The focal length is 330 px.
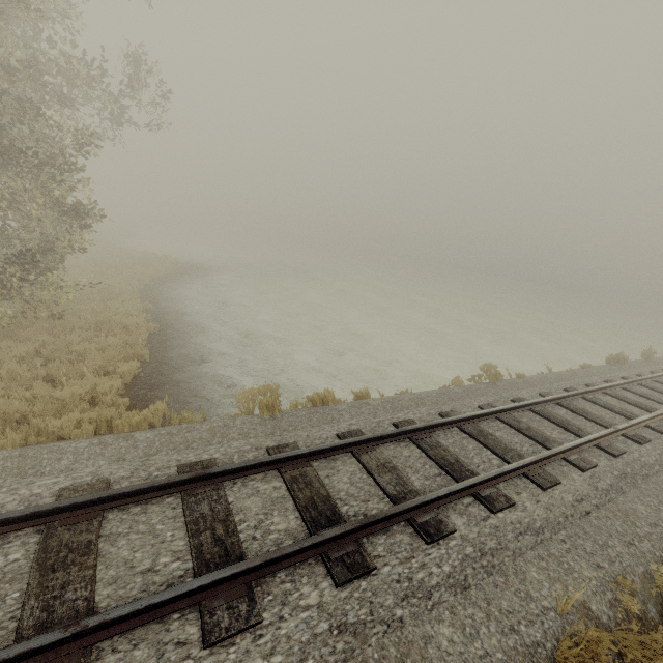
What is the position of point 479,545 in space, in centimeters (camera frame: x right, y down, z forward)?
(203, 294, 455)

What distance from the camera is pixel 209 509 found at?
437 centimetres

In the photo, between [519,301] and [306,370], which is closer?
[306,370]

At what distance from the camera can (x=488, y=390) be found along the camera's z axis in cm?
1009

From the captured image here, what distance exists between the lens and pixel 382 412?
7.84 m

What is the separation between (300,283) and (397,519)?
23.7 meters

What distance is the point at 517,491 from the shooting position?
569 centimetres

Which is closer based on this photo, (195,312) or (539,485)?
(539,485)

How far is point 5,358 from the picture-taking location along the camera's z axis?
305 inches

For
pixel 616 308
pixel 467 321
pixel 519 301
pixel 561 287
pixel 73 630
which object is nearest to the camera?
pixel 73 630

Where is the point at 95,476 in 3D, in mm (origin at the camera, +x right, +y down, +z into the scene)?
(-3327, 2040, 4680)

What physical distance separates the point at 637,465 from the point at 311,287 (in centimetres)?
2178

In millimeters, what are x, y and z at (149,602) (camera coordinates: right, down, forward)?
(-1701, 2535, 3102)

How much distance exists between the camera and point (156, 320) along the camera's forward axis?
13.2 m

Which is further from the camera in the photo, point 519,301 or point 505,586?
point 519,301

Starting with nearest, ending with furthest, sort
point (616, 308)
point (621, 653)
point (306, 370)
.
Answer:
point (621, 653), point (306, 370), point (616, 308)

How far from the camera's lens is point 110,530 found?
3.94 meters

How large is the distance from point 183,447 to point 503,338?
21010 mm

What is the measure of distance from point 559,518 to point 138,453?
6919 millimetres

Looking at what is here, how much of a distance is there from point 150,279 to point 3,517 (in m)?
18.3
